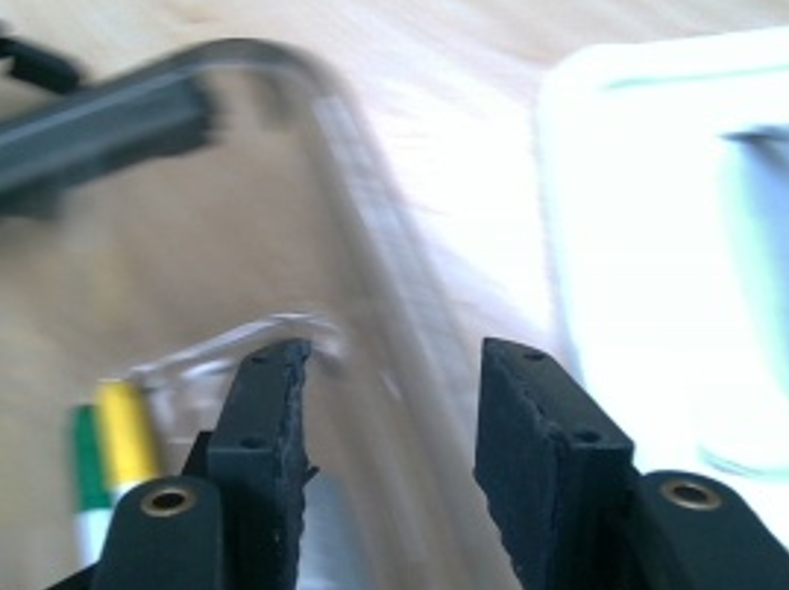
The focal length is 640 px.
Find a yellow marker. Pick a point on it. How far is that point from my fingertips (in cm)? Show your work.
Where the fingertips would meet: pixel (389, 383), depth: about 11.2 cm
Yellow marker: pixel (127, 435), depth: about 26.0 cm
Forward = object depth - fingertip depth = 26.0 - 11.2 = 14.8 cm
Right of the fingertips: about -9.5 cm
Down from the fingertips: about 3.0 cm
Distance = sqrt(forward^2 + right^2 + down^2) = sqrt(14.8^2 + (-9.5)^2 + 3.0^2) = 17.8 cm
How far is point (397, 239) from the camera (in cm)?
29.1
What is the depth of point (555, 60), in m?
0.313
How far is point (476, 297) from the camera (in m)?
0.274
